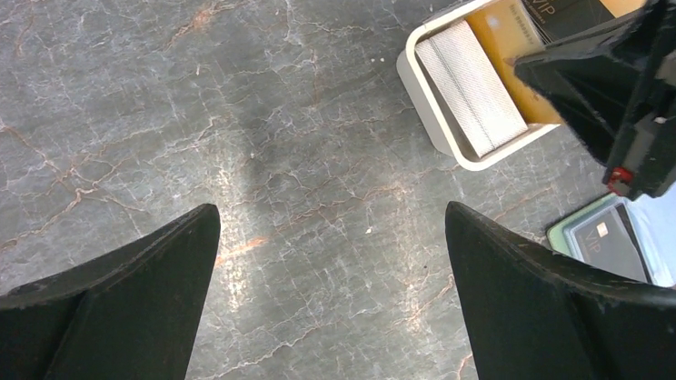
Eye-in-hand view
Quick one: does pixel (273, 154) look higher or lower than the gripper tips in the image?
higher
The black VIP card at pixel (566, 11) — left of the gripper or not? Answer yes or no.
no
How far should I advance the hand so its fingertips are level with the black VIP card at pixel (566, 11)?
19.4 centimeters
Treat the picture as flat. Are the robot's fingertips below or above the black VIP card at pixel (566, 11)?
below
